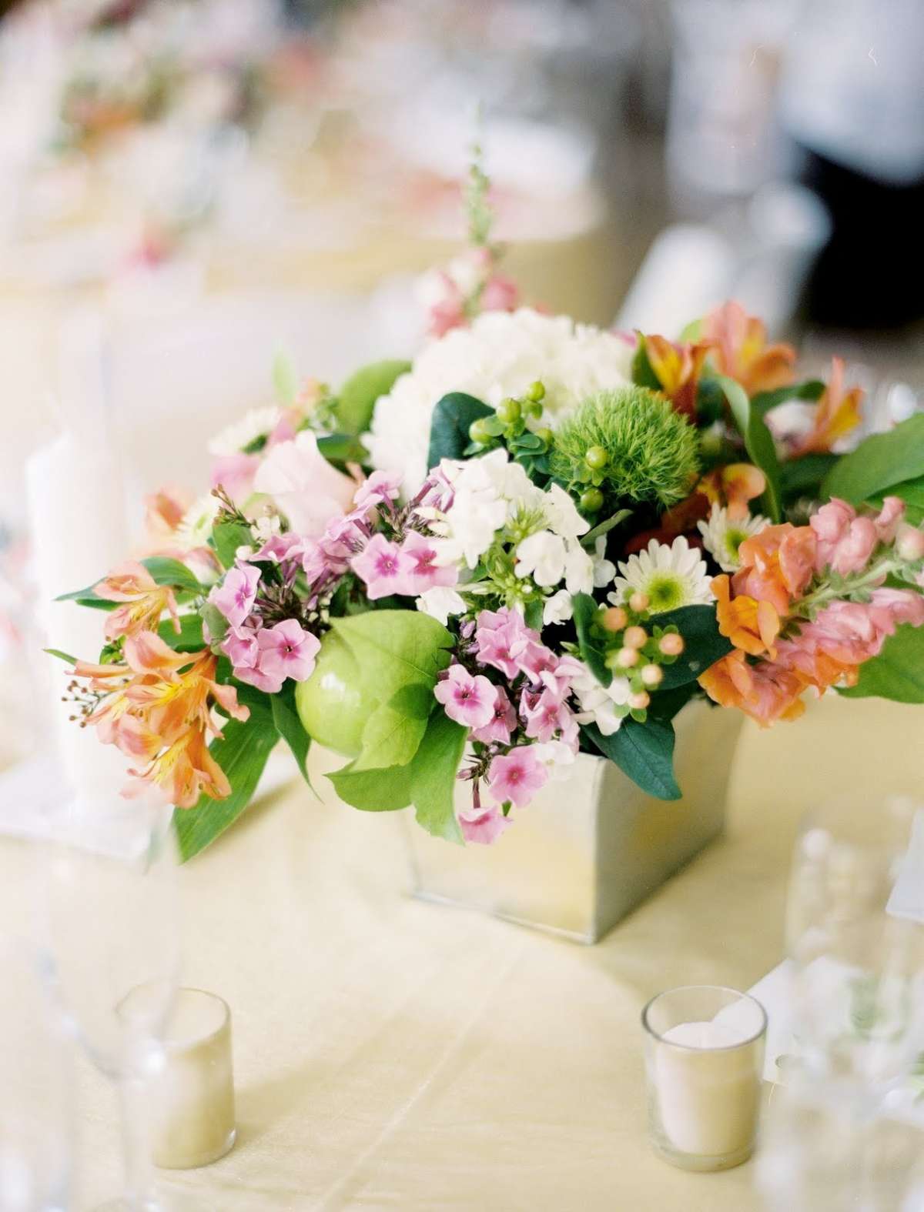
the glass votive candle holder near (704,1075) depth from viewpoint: 31.3 inches
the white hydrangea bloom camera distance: 35.8 inches
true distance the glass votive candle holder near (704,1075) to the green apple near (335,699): 8.4 inches
